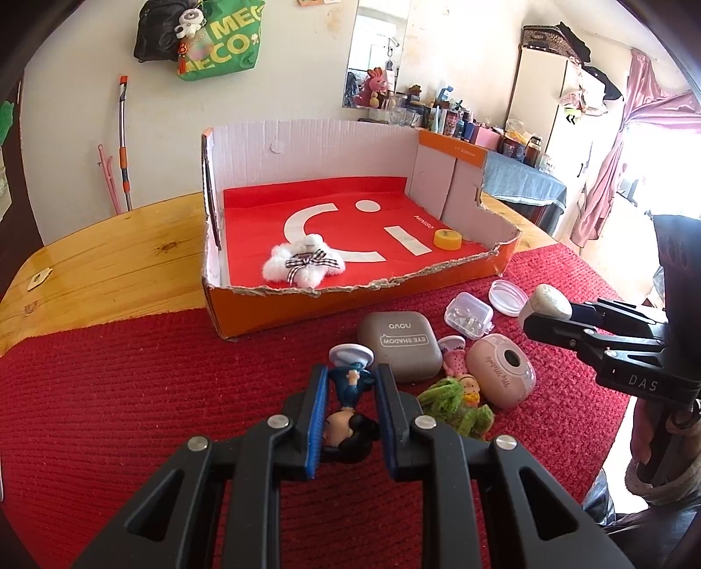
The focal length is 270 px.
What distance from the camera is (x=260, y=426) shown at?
75mm

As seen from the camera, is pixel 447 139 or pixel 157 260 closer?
pixel 157 260

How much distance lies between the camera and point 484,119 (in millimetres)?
1356

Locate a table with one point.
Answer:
[110,263]

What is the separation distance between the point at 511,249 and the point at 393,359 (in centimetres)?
16.7

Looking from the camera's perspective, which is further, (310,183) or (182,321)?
(310,183)

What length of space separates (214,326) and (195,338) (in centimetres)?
1.6

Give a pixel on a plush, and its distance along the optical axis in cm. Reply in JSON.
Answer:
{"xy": [305, 265], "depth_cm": 19.1}

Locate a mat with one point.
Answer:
[110,394]

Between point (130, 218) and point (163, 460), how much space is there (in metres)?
0.368

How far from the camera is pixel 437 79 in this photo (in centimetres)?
109.0

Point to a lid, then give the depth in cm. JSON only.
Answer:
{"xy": [508, 298], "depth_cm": 22.1}

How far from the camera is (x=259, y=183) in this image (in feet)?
0.943

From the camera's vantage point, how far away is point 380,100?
3.402 feet

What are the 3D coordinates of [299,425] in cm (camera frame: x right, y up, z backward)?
(-1.6, -3.8, -7.7)

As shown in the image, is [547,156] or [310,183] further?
[547,156]

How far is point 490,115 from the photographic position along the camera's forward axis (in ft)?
4.423

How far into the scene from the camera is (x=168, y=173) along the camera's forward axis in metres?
0.918

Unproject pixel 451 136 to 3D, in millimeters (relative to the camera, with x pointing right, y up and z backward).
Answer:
(535, 896, -1161)

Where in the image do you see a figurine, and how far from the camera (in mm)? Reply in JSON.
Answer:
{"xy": [351, 385], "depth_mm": 110}

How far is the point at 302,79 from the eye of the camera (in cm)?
90.1

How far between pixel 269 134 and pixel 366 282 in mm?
213

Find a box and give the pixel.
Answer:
(351,302)
